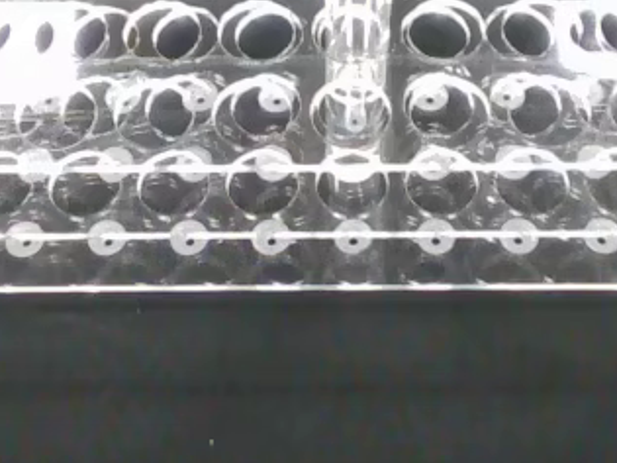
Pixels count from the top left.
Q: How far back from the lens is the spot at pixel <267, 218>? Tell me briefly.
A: Roughly 31.5 centimeters from the viewpoint.
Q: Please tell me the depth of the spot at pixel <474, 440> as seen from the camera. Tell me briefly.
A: Around 32.2 centimeters.
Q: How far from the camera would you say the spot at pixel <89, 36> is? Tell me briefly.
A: 31.7 centimeters, roughly.
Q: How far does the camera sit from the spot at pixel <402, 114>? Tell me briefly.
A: Close to 29.8 centimeters.
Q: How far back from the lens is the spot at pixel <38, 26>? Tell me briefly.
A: I'd estimate 31.7 centimeters.
